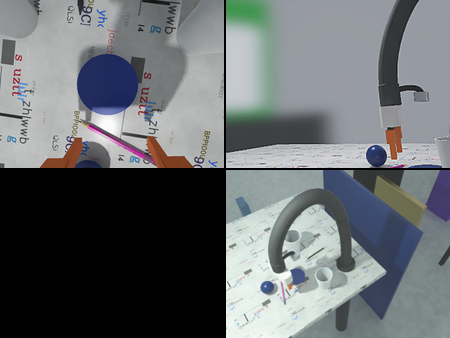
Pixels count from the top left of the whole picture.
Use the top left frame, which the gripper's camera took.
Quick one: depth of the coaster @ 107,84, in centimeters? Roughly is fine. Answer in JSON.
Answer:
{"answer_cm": 15}
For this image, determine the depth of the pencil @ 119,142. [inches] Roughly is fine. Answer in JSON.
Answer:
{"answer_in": 6}
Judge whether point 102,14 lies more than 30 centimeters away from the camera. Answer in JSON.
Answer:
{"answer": false}
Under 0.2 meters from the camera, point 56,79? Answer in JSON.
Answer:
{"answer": true}
